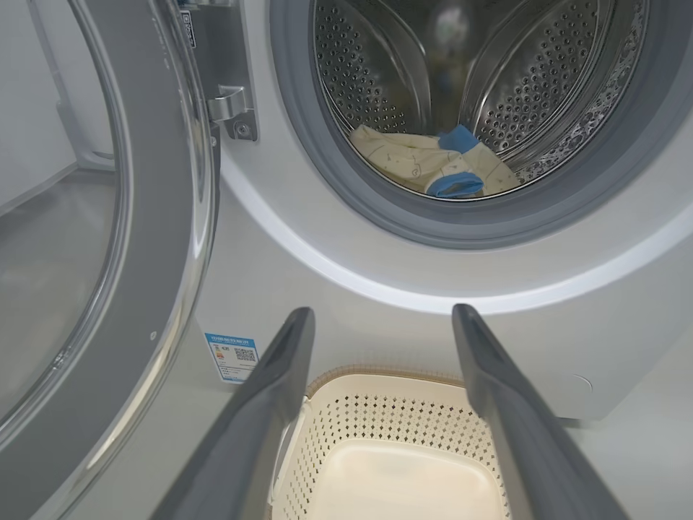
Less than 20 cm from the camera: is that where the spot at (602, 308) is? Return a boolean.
false
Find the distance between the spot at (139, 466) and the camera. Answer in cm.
Its depth is about 42.2 cm.
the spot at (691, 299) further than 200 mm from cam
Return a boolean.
true
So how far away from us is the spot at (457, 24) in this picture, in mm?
It's about 447 mm away.
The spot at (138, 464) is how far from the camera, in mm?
It's roughly 425 mm from the lens.
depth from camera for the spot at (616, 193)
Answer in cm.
Estimated at 26.6 cm.
